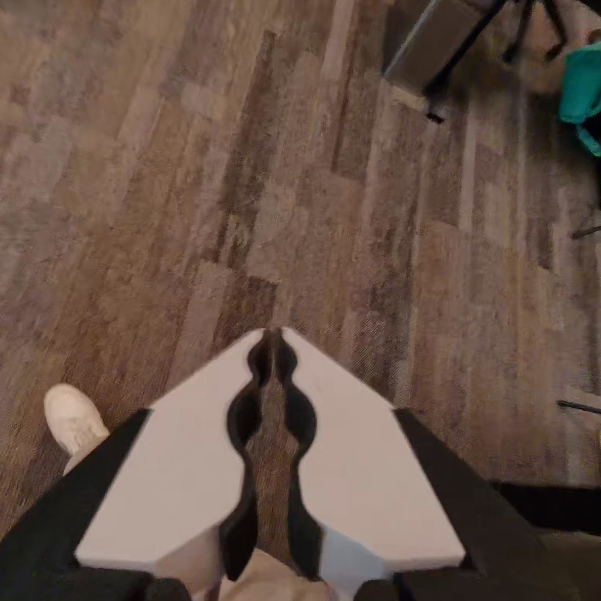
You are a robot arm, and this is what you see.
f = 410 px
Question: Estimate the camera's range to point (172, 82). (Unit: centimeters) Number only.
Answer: 147.2

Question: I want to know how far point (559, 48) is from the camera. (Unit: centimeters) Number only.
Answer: 248.4

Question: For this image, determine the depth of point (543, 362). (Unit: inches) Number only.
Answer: 65.9

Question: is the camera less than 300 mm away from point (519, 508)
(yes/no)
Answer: No.

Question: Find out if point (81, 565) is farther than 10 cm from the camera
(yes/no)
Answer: No.

